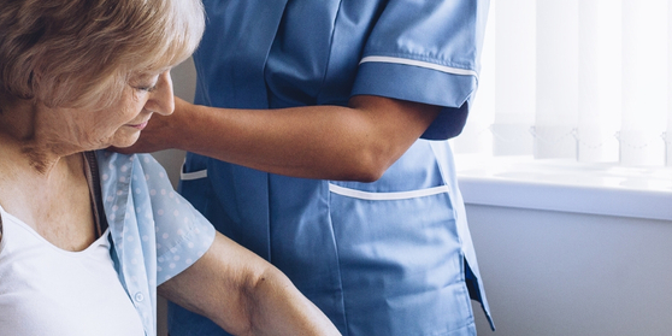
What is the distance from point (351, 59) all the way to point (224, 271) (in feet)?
1.19

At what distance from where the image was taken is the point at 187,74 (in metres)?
2.29

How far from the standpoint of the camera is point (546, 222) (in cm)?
196

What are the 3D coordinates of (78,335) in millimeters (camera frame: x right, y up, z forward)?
(-306, -198, 1133)

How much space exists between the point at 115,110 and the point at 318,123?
11.1 inches

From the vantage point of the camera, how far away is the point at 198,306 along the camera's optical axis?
141 centimetres

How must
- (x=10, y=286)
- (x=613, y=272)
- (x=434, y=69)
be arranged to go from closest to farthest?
(x=10, y=286) → (x=434, y=69) → (x=613, y=272)

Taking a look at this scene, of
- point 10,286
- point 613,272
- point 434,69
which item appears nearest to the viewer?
point 10,286

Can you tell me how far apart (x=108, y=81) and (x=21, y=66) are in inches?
3.9

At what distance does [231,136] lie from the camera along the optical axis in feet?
4.00

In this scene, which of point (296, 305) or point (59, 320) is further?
point (296, 305)

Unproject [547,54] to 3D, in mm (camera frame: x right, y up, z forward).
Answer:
(455, 246, 2062)

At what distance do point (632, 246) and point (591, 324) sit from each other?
18 centimetres

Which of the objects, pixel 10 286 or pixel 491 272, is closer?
pixel 10 286

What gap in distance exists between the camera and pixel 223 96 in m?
1.49

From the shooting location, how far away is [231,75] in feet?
4.76

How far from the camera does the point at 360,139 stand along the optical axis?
1.31 meters

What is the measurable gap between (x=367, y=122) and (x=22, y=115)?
0.46 meters

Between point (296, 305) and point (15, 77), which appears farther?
point (296, 305)

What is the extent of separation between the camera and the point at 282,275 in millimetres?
1410

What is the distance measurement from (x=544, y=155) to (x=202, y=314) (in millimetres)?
968

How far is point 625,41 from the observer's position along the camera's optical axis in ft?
6.45

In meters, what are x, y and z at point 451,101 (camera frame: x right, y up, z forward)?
(0.16, 0.10, 1.37)
